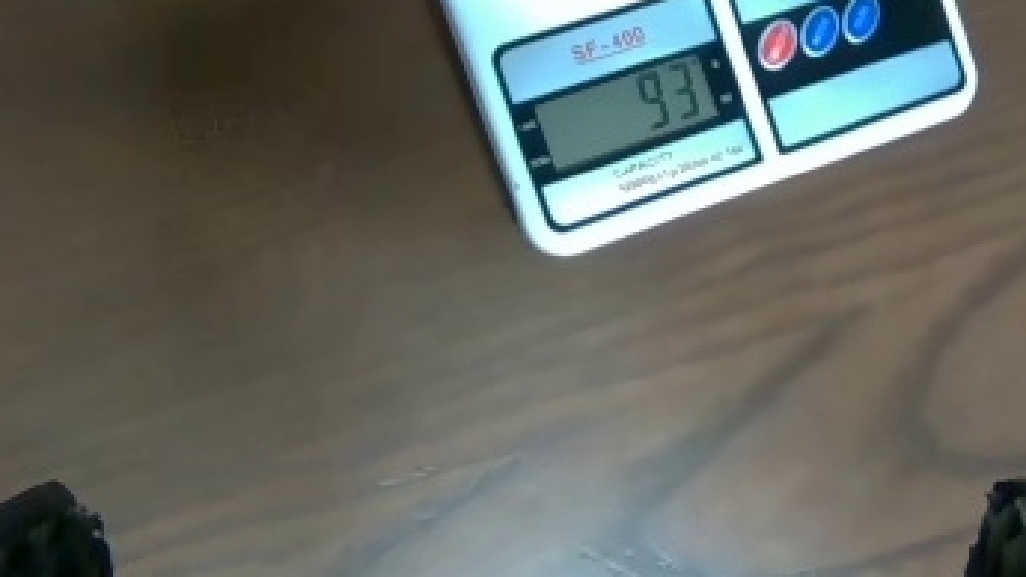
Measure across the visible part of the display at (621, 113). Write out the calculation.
Physical size: about 5.1 cm
Opposite edges: (544, 139), (705, 86)
Apparent size = sqrt((705 - 544)^2 + (139 - 86)^2) = 169 px
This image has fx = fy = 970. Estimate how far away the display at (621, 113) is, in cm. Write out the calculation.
Distance from the camera = focal length * physical size / apparent size = 970 * 5.1 / 169 = 29.3 cm
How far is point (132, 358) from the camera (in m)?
0.263
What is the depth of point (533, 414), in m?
0.277
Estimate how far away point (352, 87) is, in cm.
28.4
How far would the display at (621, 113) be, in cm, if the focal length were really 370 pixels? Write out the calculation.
Distance from the camera = focal length * physical size / apparent size = 370 * 5.1 / 169 = 11.2 cm
